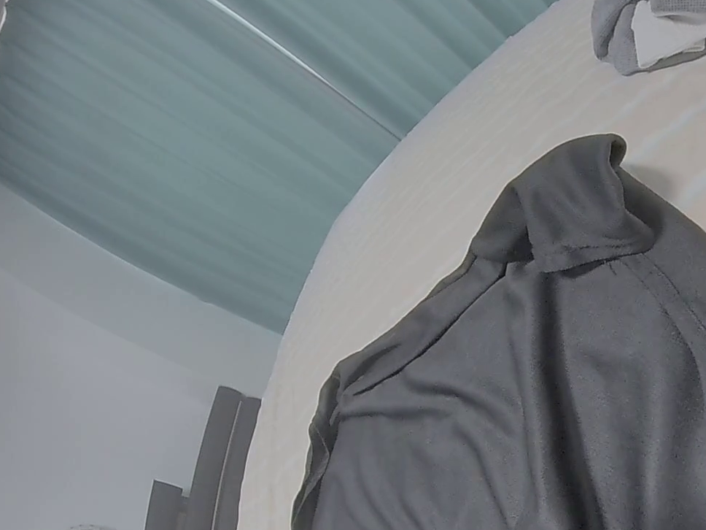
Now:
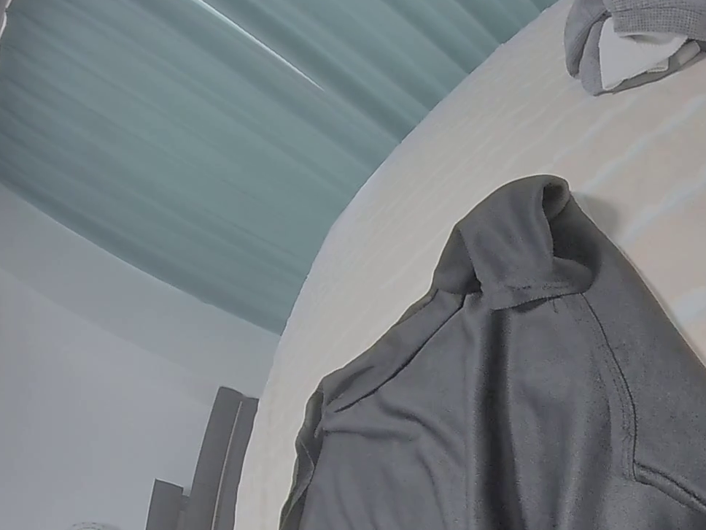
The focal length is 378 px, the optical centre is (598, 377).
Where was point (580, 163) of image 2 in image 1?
[621, 135]
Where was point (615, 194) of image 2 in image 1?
[666, 162]
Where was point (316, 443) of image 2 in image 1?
[331, 430]
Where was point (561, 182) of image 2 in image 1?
[623, 142]
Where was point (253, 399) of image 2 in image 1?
[254, 399]
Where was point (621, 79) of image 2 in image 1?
[657, 58]
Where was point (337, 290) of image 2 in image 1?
[347, 279]
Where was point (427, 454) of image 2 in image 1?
[470, 427]
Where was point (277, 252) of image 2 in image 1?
[277, 250]
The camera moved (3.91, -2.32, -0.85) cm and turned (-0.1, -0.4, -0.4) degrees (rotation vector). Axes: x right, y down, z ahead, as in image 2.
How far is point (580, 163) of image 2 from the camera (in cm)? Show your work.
Match in image 1: (621, 135)
Lens distortion: too large to triangulate
Depth by eye ≈ 29.6 cm
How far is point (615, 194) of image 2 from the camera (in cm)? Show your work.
Match in image 1: (666, 162)
Lens distortion: too large to triangulate
Depth by eye ≈ 25.2 cm
